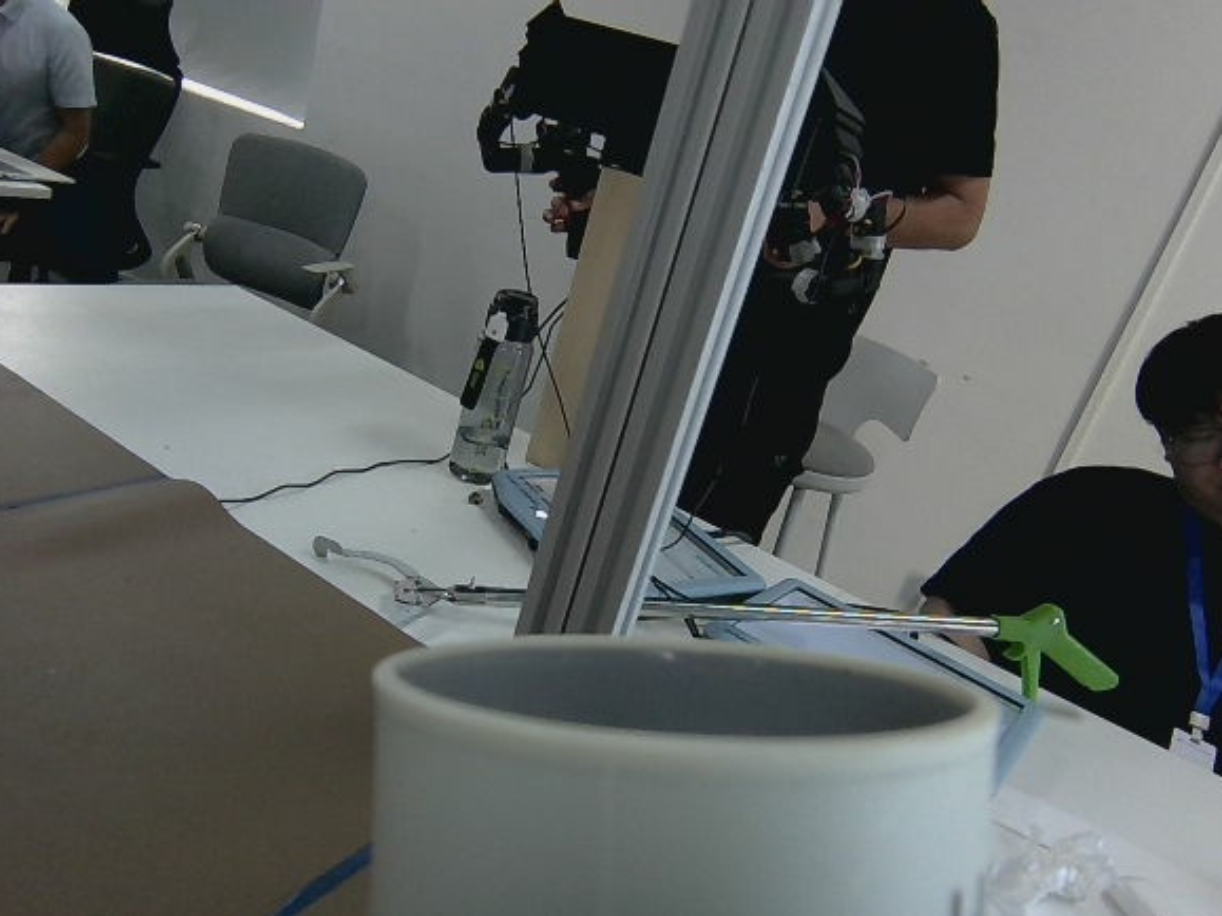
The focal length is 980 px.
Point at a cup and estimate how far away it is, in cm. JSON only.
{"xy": [625, 824], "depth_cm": 10.8}
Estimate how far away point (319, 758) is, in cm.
54.2
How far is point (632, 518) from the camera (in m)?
0.52
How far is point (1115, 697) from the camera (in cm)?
118.6
